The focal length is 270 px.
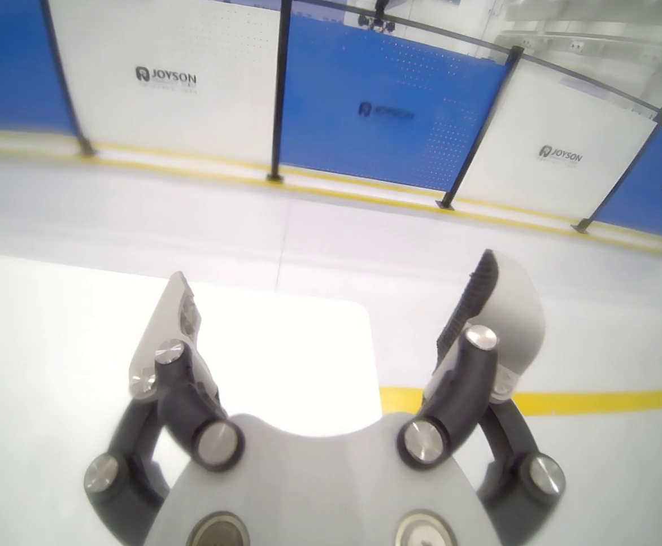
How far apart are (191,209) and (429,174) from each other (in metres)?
1.771

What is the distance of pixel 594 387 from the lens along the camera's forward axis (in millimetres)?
1283

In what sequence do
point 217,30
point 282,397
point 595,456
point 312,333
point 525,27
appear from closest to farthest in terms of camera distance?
point 282,397, point 312,333, point 595,456, point 217,30, point 525,27

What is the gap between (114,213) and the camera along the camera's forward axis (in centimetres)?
153.9

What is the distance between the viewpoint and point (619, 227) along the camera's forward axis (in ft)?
8.033

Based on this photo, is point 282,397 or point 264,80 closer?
point 282,397

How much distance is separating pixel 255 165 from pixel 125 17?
1155 millimetres

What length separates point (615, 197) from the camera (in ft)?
7.327

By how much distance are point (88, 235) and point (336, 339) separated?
163.9cm

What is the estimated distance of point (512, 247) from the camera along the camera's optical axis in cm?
199.4

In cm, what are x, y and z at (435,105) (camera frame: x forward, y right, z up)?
(180.7, 72.3, 116.2)

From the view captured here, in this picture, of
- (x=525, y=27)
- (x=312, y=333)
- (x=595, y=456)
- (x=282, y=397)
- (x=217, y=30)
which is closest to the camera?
(x=282, y=397)

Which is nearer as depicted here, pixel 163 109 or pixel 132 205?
pixel 132 205

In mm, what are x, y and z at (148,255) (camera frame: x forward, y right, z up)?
(1370, -936, 88)

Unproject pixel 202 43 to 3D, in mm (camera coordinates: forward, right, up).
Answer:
(1550, -798, 1421)

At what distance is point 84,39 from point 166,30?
0.558 m

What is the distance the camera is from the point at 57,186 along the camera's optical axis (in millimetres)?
1615

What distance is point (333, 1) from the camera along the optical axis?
143.8 centimetres

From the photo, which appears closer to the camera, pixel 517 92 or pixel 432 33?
pixel 432 33

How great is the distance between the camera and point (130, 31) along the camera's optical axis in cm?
148.5

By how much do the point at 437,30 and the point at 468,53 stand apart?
256 millimetres

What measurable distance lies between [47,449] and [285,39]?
206.2 centimetres

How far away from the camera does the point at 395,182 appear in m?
2.191
